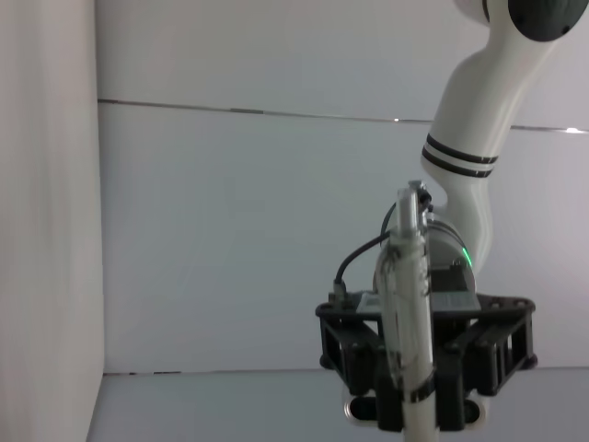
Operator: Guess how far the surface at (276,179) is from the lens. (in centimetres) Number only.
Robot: 77.2
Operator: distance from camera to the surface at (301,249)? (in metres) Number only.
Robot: 0.810
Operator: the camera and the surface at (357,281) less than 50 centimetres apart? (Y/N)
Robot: N.
